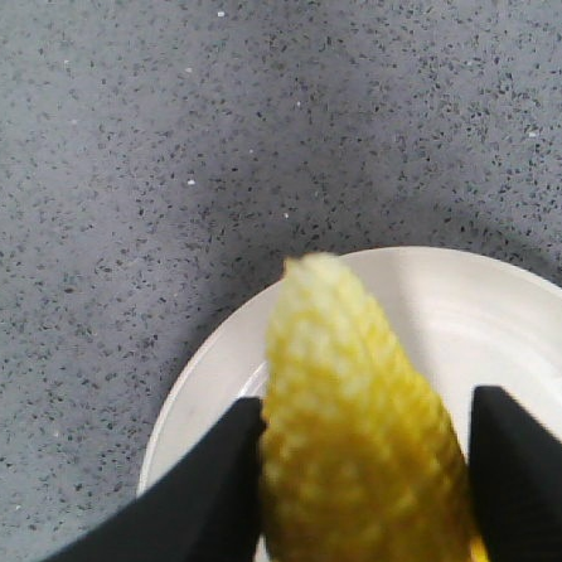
| fingertip move to the cob at x=354, y=427 (L/R, U/D, F/B) | 0 cm to the left; 1 cm up; 2 cm back |
| the plate at x=543, y=342 from gripper fingertips | 12 cm |
